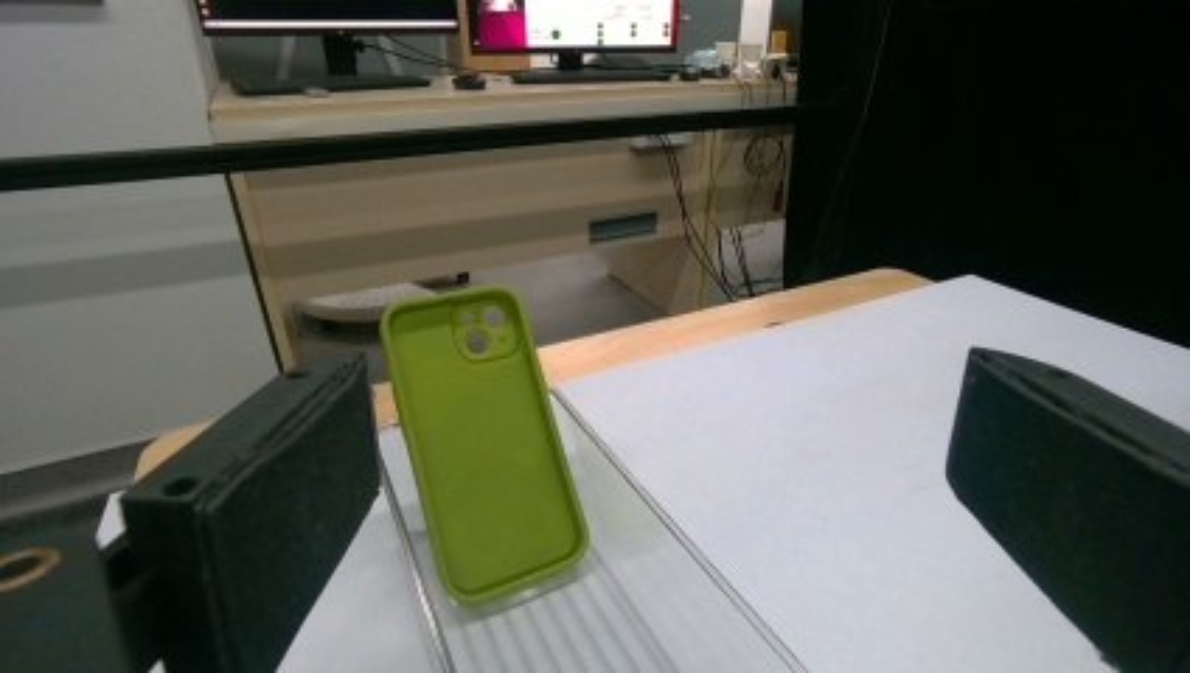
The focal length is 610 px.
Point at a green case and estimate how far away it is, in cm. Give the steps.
Location: (500, 508)
Edges: (448, 297), (521, 588)
Size in pixels = √((521 - 448)² + (588 - 297)²) = 300 px
Physical size ≈ 15.4 cm
Distance from the camera = focal length · physical size / size in pixels = 610 · 15.4 / 300 = 31.3 cm
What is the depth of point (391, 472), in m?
0.39
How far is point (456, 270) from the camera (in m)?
1.53
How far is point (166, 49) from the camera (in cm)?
106.6
